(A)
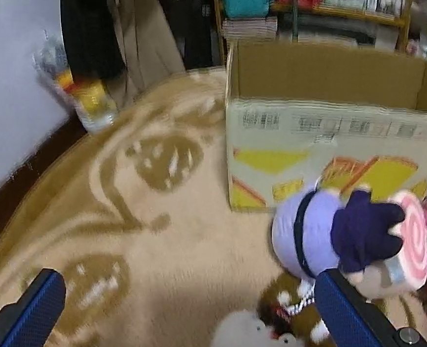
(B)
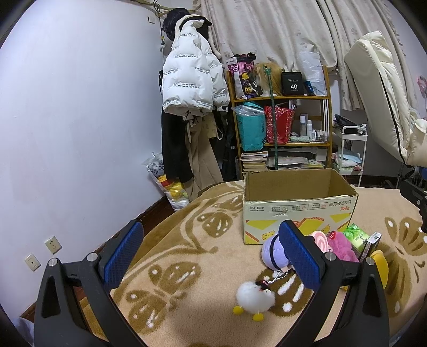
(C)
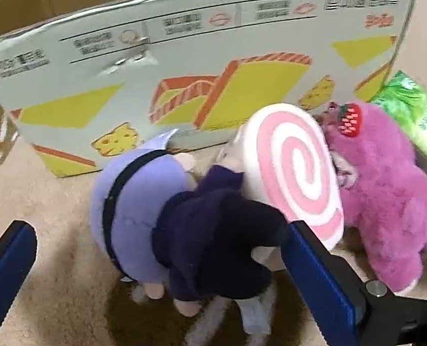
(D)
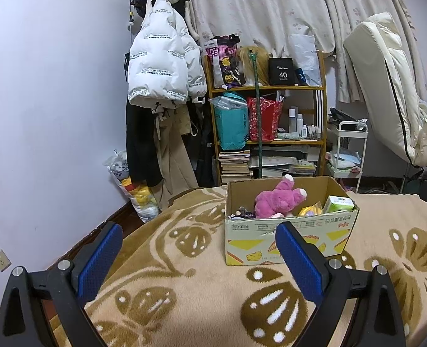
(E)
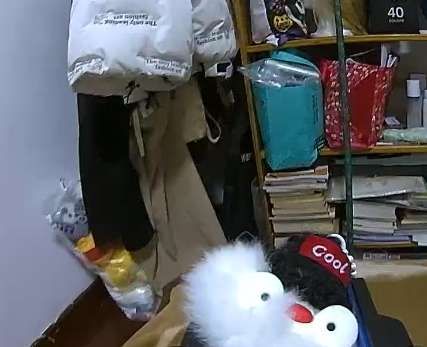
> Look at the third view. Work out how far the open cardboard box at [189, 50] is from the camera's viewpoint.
It's about 13.0 centimeters away.
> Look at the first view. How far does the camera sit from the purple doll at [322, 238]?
Estimated at 19.2 centimeters.
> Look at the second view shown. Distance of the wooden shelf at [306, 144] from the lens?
Estimated at 96.9 centimeters.
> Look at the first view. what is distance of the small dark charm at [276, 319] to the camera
It's roughly 17.8 centimeters from the lens.
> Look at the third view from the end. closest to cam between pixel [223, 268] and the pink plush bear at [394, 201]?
Pixel [223, 268], by the look of it.
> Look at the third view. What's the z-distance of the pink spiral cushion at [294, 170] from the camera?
The depth is 14.0 centimeters.
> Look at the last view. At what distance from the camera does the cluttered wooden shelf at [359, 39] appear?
85.1 centimeters or so.
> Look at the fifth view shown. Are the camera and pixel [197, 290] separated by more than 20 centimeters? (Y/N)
N
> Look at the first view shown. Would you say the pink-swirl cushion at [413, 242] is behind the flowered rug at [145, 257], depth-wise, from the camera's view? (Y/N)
N
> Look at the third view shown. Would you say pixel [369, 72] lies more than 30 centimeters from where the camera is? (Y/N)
N
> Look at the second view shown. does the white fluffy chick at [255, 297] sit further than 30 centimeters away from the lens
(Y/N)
N
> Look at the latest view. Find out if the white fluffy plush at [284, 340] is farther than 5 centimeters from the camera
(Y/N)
Y
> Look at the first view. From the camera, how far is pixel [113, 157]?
Close to 38.3 centimeters.
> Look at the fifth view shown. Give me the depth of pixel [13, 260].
Its depth is about 93.6 centimeters.
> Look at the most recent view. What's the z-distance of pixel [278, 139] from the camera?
About 98.5 centimeters.
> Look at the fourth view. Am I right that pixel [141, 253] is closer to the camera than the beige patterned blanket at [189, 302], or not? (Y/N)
N
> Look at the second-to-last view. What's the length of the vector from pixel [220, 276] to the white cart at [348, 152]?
Around 106.9 centimeters, point to point.
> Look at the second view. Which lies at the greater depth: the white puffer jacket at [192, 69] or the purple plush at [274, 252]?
The white puffer jacket sits farther back.
